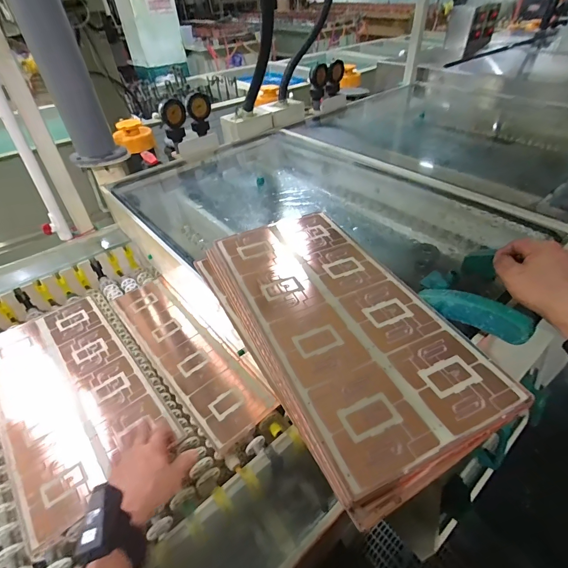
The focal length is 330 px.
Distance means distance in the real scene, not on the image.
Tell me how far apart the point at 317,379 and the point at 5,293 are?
32.16 inches

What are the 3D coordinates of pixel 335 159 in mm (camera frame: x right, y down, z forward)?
(157, -375, 1011)

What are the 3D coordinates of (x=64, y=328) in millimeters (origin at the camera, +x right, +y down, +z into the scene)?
(-514, 105, 767)

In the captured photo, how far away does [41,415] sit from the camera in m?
0.58

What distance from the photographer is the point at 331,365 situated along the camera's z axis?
428 millimetres

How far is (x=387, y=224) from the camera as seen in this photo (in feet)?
2.57

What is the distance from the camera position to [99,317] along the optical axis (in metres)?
0.78

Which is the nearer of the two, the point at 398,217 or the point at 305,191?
the point at 305,191

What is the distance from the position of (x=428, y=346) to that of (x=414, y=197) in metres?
0.57

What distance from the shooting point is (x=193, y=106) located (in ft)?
3.37

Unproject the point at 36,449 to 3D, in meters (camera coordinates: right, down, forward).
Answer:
(-0.416, 0.278, 0.544)

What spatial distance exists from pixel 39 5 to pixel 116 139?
0.41 meters

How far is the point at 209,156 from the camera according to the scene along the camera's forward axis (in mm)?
1073

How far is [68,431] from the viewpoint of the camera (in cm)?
56.7

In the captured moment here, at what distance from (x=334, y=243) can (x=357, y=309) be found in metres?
0.17

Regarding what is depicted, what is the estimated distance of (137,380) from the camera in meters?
0.65

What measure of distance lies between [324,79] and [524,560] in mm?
1906

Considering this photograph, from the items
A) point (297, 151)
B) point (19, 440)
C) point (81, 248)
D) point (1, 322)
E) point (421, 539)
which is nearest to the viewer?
point (19, 440)

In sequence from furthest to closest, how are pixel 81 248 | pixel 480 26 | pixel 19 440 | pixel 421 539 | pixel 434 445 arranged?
pixel 480 26, pixel 81 248, pixel 421 539, pixel 19 440, pixel 434 445

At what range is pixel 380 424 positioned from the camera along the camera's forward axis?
1.198 feet

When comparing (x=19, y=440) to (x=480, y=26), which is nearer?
(x=19, y=440)

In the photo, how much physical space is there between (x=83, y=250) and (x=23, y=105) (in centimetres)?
36.4
